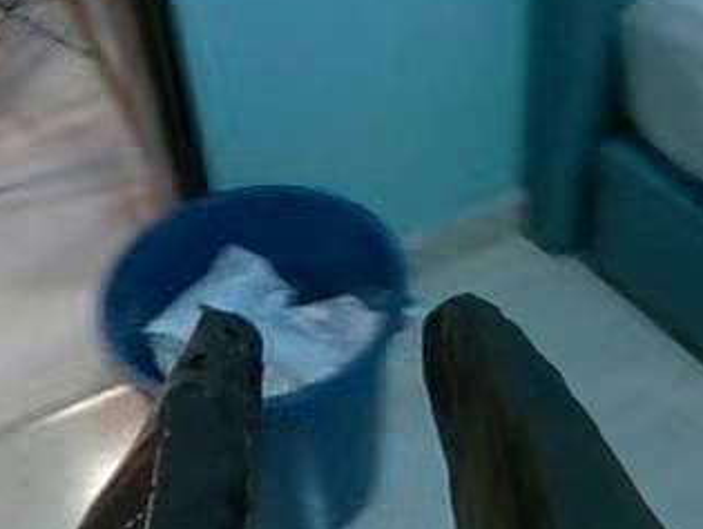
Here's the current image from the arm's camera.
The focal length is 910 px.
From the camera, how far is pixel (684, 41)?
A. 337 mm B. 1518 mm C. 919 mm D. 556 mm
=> C
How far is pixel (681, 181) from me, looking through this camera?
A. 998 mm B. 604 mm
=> A
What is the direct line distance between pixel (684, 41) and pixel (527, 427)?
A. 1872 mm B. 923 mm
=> B
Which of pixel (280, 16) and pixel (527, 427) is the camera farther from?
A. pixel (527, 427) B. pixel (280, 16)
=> B
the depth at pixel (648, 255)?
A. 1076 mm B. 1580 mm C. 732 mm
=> A
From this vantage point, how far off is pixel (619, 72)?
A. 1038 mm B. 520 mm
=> A
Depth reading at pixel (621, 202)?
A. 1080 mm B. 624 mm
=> A
